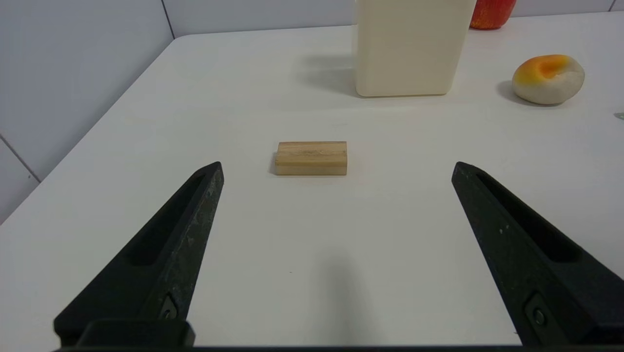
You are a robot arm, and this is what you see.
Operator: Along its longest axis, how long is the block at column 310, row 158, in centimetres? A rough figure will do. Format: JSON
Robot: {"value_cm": 6}
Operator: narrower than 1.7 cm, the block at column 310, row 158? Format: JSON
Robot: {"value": false}
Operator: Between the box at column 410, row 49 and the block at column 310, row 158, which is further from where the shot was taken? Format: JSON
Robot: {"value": "box"}
